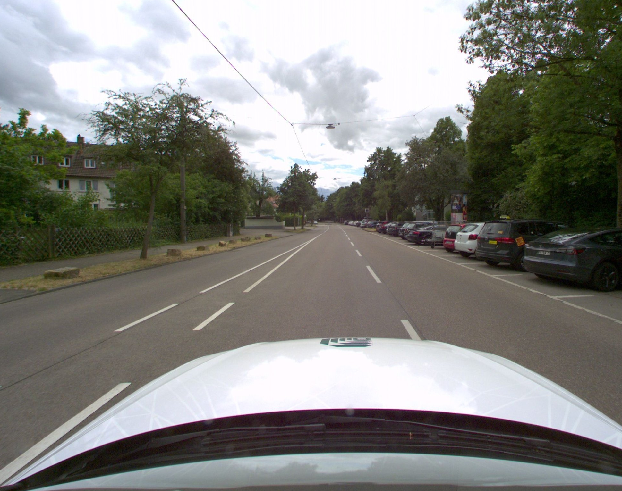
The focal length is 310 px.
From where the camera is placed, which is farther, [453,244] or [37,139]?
[37,139]

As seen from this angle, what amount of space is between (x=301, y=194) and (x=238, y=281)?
37841 millimetres

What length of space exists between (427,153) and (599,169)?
45.5 feet

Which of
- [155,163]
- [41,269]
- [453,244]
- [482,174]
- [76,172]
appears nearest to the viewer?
[41,269]

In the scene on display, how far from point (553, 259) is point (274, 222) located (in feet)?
168

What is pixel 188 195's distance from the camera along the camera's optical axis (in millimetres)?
21761

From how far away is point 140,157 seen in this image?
40.0 ft

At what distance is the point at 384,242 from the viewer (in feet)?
73.0

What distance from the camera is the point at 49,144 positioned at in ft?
52.5

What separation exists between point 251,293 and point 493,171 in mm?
30505

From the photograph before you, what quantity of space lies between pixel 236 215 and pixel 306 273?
22.6 m

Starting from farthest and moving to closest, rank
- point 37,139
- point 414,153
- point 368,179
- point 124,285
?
point 368,179, point 414,153, point 37,139, point 124,285

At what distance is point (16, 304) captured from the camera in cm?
694

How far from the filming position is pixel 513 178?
2661 cm

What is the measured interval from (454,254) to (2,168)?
16.5 meters

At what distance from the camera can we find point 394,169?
2156 inches

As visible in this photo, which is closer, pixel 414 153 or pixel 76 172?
pixel 414 153

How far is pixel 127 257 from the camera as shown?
13.9m

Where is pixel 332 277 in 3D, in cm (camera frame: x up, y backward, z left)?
(-86, -880, -64)

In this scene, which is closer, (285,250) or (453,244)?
(453,244)

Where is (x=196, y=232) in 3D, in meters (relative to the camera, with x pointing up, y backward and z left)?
(1.02, -23.57, 8.17)

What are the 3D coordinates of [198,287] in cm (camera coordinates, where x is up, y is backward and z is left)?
(-99, -814, 272)

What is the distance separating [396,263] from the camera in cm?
1112
